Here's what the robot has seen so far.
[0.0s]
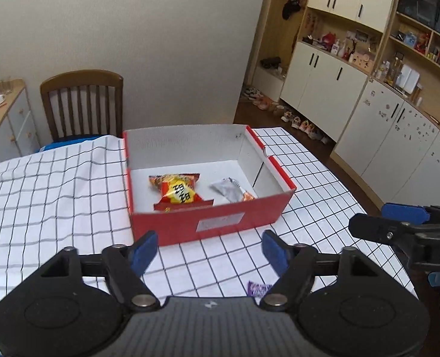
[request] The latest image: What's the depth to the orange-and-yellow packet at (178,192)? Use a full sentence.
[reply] The distance from the camera to the orange-and-yellow packet at (178,192) comes out to 383 mm.
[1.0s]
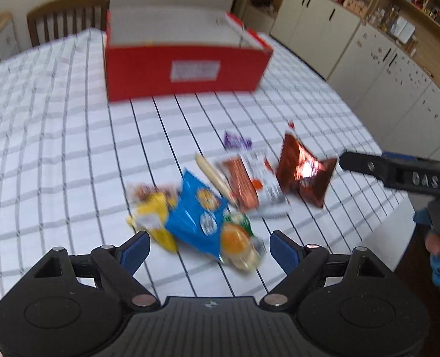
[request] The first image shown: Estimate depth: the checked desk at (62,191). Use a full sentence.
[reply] The z-distance from the camera to the checked desk at (62,191) is 380 mm.
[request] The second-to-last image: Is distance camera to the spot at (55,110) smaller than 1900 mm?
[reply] Yes
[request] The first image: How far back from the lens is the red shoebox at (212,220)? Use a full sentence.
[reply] The red shoebox at (212,220) sits 345 mm from the camera.
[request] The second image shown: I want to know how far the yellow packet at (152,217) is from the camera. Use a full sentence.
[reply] Seen from the camera, the yellow packet at (152,217) lies at a depth of 207 mm.
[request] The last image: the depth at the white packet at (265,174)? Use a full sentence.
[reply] The z-distance from the camera to the white packet at (265,174) is 278 mm.
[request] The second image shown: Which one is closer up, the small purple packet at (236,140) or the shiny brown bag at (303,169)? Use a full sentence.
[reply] Of the two, the small purple packet at (236,140) and the shiny brown bag at (303,169), the one nearest the camera is the shiny brown bag.
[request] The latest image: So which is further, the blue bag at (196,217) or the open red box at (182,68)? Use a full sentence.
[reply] Out of the blue bag at (196,217) and the open red box at (182,68), the one further from the camera is the open red box.
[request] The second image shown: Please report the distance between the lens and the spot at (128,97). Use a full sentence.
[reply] The estimated depth of the spot at (128,97) from the camera is 321 mm.
